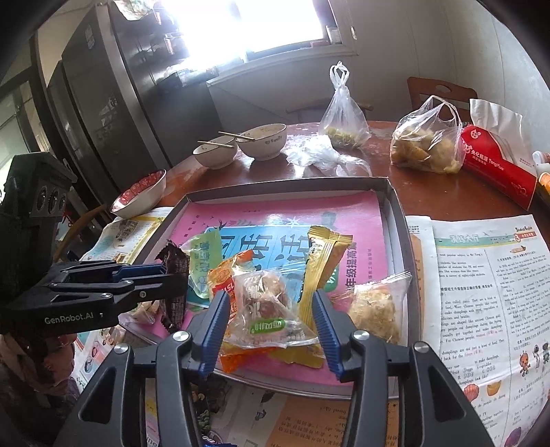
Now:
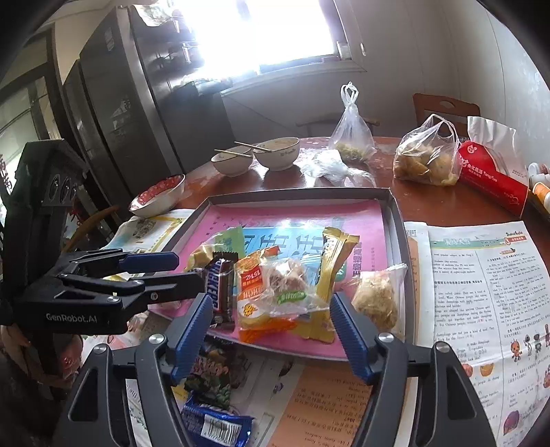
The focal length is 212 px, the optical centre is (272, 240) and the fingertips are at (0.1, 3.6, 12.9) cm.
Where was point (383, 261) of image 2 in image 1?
[382, 266]
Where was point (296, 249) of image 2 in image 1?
[280, 252]
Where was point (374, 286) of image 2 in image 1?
[371, 305]
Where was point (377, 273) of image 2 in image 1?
[375, 284]
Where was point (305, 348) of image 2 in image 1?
[289, 374]
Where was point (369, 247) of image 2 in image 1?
[365, 249]
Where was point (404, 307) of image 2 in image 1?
[407, 326]
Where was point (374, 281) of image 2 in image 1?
[371, 298]
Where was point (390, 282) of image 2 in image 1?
[391, 298]
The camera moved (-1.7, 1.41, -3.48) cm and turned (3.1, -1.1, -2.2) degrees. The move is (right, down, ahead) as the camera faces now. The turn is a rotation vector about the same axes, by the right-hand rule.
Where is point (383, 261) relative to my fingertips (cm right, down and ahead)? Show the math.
Match in image 1: (382, 266)
Lens distortion: significant, but it mostly cancels in the depth
With the camera's turn undone = (382, 266) rotated by (-3.1, 1.1, 2.2) degrees = (387, 282)
Disparity in y = 282 - 261 = 21 px
Pixels from centre = 282 - 240 = 42 px
Depth = (focal length * move down - pixels from centre * move ahead) / disparity = (212 * 1.41 - 42 * (-3.48)) / 21 = (298.92 - (-146.16)) / 21 = 445.08 / 21 = 21.2 cm
Right of the camera ≈ 12.4 cm
Down from the camera ≈ 2.4 cm
Offset = (right, down, depth) - fingertips = (12.4, 2.4, 21.2) - (0.1, 3.6, 12.9) = (12.3, -1.2, 8.3) cm
Would closing now pinch that exact spot? no
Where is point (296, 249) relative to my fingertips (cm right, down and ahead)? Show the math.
Match in image 1: (280, 252)
Lens distortion: small
With the camera's turn undone = (280, 252) rotated by (-3.1, 1.1, 2.2) degrees = (283, 264)
Disparity in y = 264 - 249 = 15 px
Pixels from centre = 264 - 240 = 24 px
Depth = (focal length * move down - pixels from centre * move ahead) / disparity = (212 * 1.41 - 24 * (-3.48)) / 15 = (298.92 - (-83.52)) / 15 = 382.44 / 15 = 25.5 cm
Right of the camera = (x - centre x) * depth / focal length = (296 - 272) * 25.5 / 212 = 2.9 cm
Down from the camera = (y - centre y) * depth / focal length = (249 - 240) * 25.5 / 212 = 1.1 cm
Offset = (right, down, depth) - fingertips = (2.9, 1.1, 25.5) - (0.1, 3.6, 12.9) = (2.8, -2.5, 12.6) cm
Would closing now pinch that exact spot? no
